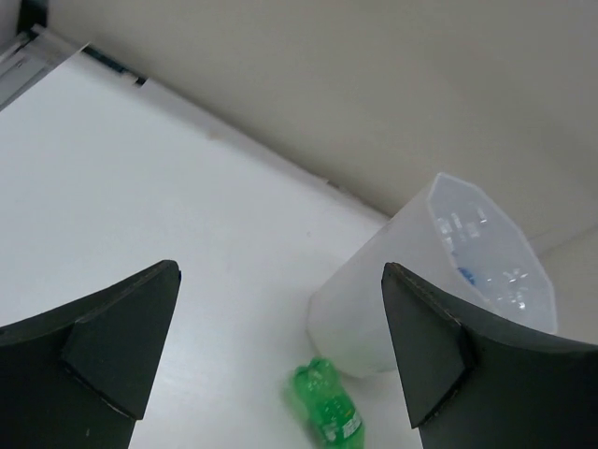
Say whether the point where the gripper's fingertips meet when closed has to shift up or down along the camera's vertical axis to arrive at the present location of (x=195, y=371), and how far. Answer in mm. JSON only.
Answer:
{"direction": "down", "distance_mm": 162}

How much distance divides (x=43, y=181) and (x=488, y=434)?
555 mm

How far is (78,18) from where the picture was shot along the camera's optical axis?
623 mm

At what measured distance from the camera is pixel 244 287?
55.9 centimetres

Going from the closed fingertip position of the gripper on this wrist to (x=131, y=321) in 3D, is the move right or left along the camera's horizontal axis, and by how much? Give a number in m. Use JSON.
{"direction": "left", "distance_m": 0.042}

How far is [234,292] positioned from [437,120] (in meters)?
0.499

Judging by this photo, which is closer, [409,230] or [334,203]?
[409,230]

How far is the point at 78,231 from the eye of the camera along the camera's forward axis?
46.7cm

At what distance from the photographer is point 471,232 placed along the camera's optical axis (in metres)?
0.502

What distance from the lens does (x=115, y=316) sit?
0.098 m

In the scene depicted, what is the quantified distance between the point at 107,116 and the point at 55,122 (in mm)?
79

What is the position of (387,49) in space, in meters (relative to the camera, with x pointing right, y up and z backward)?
(0.160, 0.299, -0.609)

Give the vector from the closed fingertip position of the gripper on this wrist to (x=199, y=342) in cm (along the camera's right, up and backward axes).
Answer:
(-11.5, -13.3, -32.7)

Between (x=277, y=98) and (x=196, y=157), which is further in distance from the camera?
(x=277, y=98)

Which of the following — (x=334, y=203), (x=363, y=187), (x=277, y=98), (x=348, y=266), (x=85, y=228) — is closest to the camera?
(x=85, y=228)

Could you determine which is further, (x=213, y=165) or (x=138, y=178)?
(x=213, y=165)

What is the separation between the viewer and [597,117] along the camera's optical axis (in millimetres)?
661

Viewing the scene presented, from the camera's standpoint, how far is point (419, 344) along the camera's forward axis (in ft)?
0.351

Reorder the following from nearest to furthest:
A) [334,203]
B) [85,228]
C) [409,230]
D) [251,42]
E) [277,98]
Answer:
[409,230], [85,228], [251,42], [277,98], [334,203]

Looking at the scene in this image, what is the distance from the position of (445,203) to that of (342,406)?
0.304 m

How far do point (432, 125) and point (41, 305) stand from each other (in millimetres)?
694

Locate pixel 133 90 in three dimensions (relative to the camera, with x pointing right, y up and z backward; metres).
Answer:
(-0.283, 0.246, -0.649)

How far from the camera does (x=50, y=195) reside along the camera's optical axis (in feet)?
1.551

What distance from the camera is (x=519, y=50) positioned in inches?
23.19

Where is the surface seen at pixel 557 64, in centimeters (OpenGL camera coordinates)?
(43.8, 27.0, -59.8)

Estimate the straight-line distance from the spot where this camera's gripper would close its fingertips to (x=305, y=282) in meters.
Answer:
0.488

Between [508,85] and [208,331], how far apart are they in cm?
64.1
